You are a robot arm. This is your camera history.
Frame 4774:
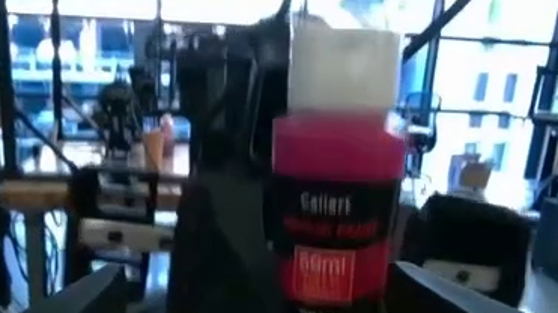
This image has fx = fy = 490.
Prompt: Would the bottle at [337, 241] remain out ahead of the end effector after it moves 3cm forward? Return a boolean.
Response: false

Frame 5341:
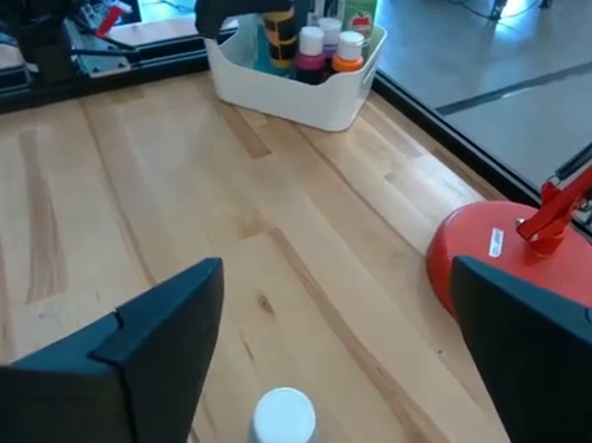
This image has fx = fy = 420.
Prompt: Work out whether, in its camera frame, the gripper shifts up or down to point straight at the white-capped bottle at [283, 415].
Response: It has to go down to point at the white-capped bottle at [283, 415].

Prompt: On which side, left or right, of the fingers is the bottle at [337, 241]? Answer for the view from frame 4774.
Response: For the bottle at [337, 241], it's right.

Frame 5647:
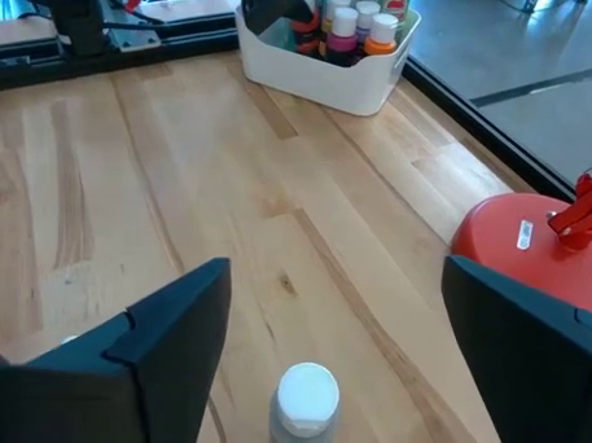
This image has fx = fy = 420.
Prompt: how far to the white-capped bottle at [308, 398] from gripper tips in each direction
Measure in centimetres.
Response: That's 1.0cm to the left, 8.4cm down and 4.3cm forward.

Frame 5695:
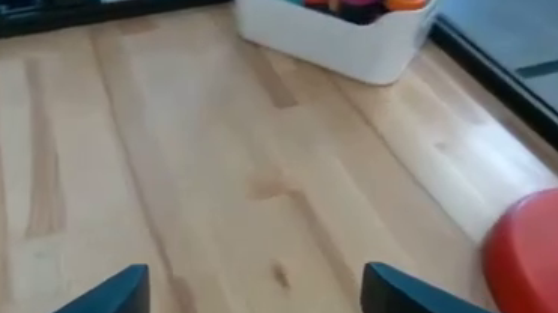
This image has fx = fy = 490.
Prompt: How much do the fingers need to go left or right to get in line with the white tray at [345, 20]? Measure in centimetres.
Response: Something like 10.4cm to the right.

